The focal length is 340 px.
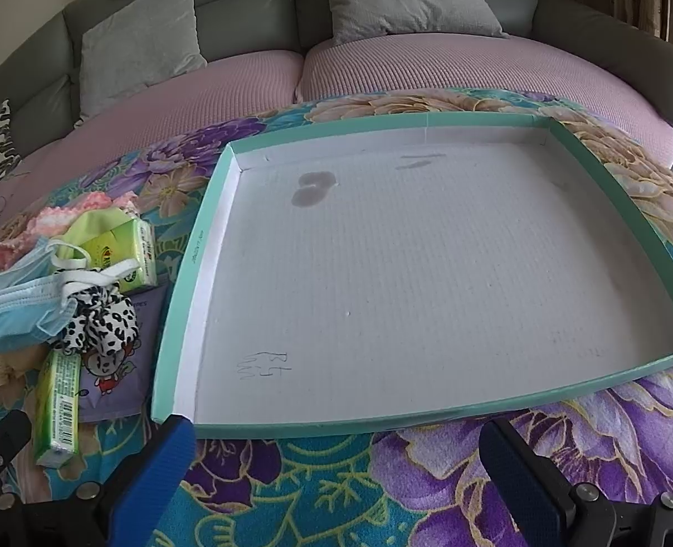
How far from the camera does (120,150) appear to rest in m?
0.431

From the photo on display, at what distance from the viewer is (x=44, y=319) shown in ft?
0.404

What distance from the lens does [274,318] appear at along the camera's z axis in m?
0.182

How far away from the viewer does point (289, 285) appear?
19.5 cm

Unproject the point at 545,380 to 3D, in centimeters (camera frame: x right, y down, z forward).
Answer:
(10.1, 4.8, 13.7)

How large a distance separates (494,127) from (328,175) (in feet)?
0.497

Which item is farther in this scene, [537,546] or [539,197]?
[539,197]

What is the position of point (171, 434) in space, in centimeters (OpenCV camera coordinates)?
(-4.9, 4.6, 8.5)

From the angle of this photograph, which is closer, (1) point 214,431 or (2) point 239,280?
(1) point 214,431

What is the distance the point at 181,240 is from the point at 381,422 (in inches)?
7.91

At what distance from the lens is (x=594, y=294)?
15.9 cm

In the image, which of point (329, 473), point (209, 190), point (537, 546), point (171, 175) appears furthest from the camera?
point (171, 175)

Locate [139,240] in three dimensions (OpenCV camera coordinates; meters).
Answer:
(-0.127, -0.025, 0.197)

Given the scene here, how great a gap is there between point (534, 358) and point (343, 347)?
0.096 metres

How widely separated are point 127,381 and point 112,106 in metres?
0.826

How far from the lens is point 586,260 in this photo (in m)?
0.175

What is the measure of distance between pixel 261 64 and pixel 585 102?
627mm

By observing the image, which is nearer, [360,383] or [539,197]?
[360,383]

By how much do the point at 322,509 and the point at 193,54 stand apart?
36.78 inches

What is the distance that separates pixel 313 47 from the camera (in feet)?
2.675

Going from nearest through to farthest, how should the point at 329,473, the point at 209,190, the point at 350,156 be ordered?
the point at 329,473 → the point at 209,190 → the point at 350,156

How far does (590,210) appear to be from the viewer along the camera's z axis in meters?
0.201

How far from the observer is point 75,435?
0.430 ft
